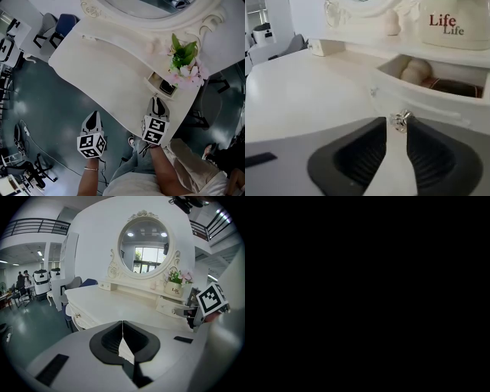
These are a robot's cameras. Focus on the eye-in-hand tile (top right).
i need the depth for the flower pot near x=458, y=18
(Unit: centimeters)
Around 10.2 cm

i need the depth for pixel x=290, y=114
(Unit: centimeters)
Around 24.5 cm

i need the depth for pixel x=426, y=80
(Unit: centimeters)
Around 17.9 cm

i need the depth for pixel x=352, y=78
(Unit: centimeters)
Around 31.9 cm

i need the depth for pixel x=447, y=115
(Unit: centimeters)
Around 10.0 cm

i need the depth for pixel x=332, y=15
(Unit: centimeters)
Around 50.0 cm

